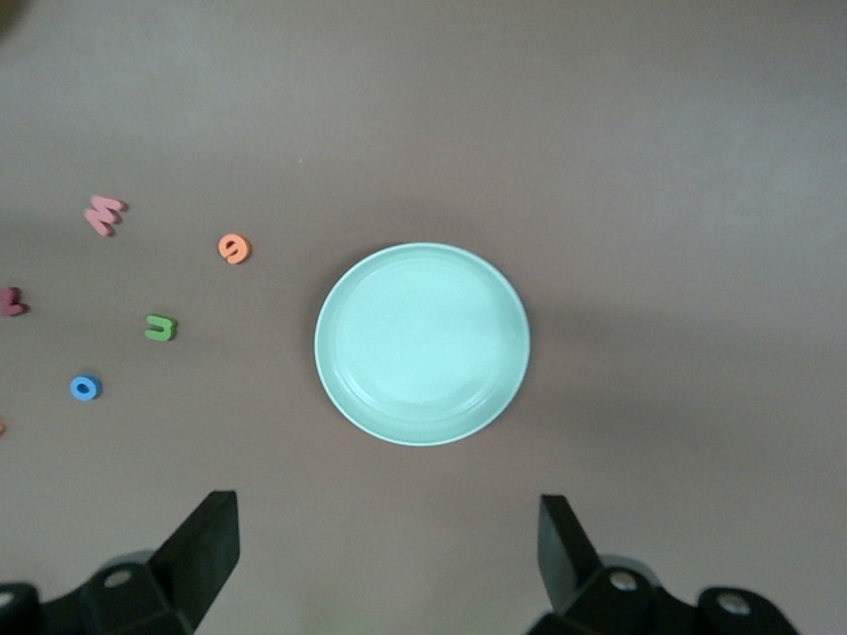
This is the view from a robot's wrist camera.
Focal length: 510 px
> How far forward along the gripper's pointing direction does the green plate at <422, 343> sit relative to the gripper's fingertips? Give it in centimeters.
Around 33.1 centimeters to go.
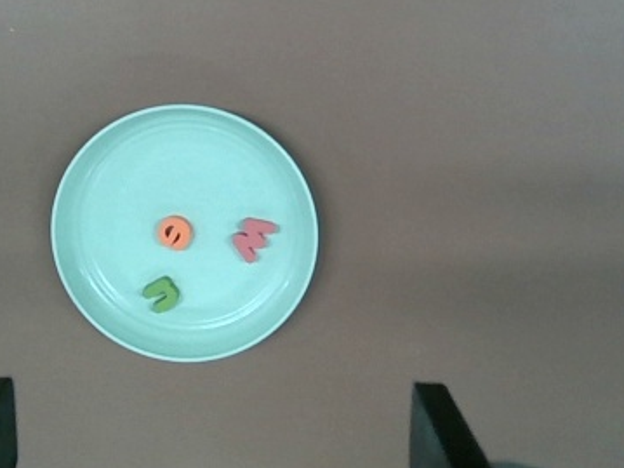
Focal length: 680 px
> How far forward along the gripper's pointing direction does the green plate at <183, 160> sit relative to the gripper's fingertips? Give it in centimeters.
Around 34.6 centimeters to go.
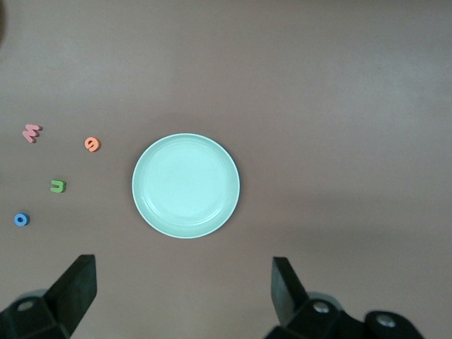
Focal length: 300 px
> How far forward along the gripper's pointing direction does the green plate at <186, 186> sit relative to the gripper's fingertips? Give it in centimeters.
Around 40.4 centimeters to go.
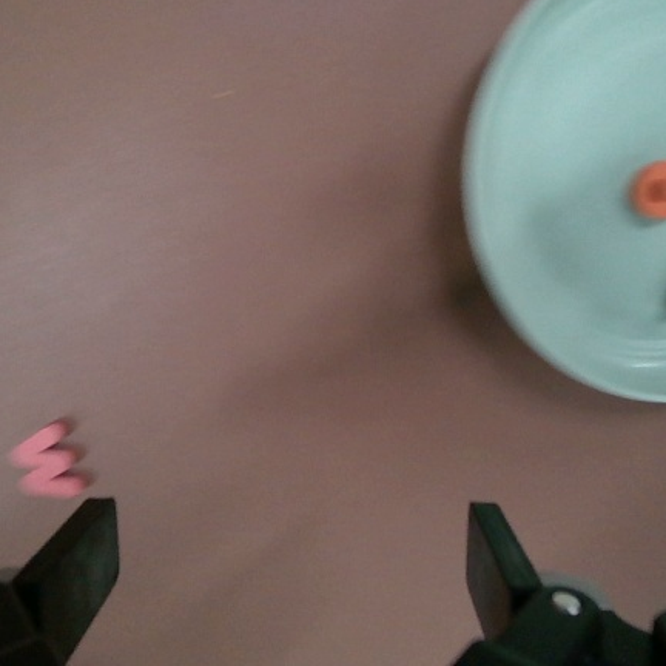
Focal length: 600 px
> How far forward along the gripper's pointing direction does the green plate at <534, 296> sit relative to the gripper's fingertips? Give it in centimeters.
Around 10.2 centimeters to go.
